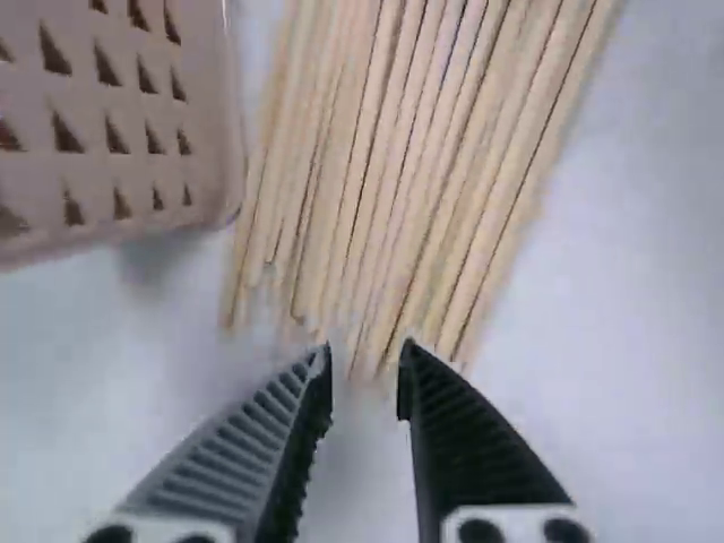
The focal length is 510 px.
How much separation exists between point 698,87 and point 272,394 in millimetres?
150

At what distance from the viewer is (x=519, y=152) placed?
0.165 metres

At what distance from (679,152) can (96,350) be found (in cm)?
23.1

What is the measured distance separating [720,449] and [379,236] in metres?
0.134

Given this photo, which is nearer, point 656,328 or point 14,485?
point 656,328

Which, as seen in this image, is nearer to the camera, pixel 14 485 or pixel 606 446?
pixel 606 446

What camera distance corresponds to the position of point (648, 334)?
168 mm

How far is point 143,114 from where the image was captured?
0.148 metres

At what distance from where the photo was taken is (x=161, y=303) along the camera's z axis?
0.209 m

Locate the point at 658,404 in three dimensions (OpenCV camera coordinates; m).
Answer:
(0.099, 0.044, 0.171)

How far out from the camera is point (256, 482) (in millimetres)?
85

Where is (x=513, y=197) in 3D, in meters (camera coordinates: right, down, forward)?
(0.050, -0.025, 0.168)

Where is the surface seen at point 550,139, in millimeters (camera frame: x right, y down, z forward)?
(60, -42, 162)

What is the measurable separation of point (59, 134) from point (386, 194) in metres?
0.098

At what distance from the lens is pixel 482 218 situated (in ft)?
0.563

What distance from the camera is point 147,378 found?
21.7cm

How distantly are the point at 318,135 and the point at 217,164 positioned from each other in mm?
39

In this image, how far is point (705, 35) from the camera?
0.487 feet

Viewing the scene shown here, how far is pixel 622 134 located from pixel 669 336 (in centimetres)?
6.7

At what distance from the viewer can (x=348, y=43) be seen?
171 mm

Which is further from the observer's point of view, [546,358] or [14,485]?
[14,485]
